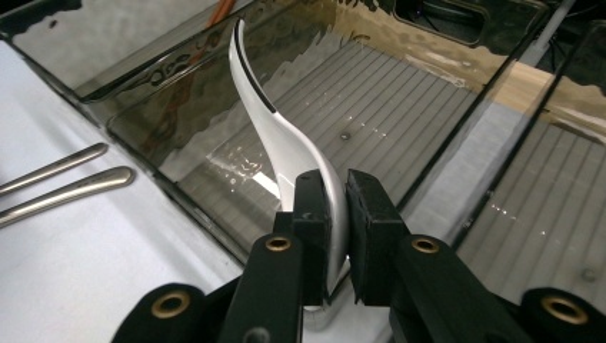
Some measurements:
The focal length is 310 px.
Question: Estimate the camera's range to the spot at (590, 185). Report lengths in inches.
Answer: Looks like 8.5 inches.

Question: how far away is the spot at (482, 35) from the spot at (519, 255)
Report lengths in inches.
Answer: approx 7.0 inches

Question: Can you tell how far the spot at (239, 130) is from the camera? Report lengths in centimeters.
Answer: 26.5 centimeters.

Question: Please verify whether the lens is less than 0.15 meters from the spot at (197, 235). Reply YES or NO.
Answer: NO

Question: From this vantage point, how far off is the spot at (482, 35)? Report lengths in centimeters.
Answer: 25.4 centimeters, roughly.

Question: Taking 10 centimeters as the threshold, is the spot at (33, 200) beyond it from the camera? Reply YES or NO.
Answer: YES

